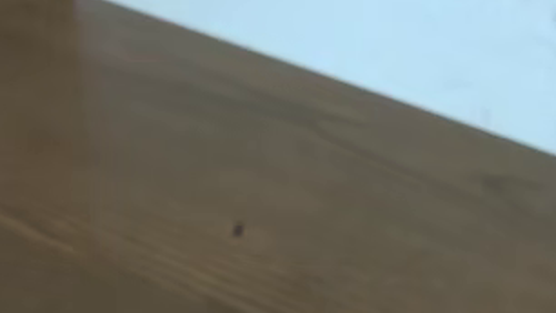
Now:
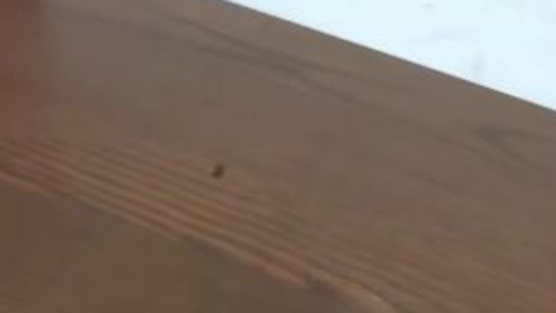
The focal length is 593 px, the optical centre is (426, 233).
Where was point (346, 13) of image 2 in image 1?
[360, 63]
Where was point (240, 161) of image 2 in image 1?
[259, 218]
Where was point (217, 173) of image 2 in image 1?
[236, 233]
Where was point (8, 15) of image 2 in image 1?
[47, 73]
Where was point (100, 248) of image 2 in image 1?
[132, 310]
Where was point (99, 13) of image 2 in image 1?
[129, 67]
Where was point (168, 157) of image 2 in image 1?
[192, 216]
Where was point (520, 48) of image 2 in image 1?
[526, 98]
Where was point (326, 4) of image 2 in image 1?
[341, 54]
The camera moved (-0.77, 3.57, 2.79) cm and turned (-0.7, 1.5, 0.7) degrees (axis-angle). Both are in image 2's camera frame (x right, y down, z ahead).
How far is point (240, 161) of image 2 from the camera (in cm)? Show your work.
Match in image 1: (259, 218)
Lens distortion: small
With the camera's turn undone = (259, 218) rotated by (0.7, -1.5, -0.7) degrees = (242, 213)
Disparity in y = 213 - 161 = 52 px
Pixels from centre = 213 - 233 = -20 px
Depth = (focal length × move down - pixels from centre × move ahead) / disparity = (593 × 3.57 - (-20) × 2.79) / 52 = (2117.01 - (-55.8)) / 52 = 2172.81 / 52 = 41.8 cm
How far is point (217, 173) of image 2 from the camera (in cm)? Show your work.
Match in image 1: (236, 233)
Lens distortion: small
With the camera's turn undone = (236, 233) rotated by (0.7, -1.5, -0.7) degrees = (219, 228)
Disparity in y = 228 - 173 = 55 px
Pixels from centre = 228 - 233 = -5 px
Depth = (focal length × move down - pixels from centre × move ahead) / disparity = (593 × 3.57 - (-5) × 2.79) / 55 = (2117.01 - (-13.95)) / 55 = 2130.96 / 55 = 38.7 cm
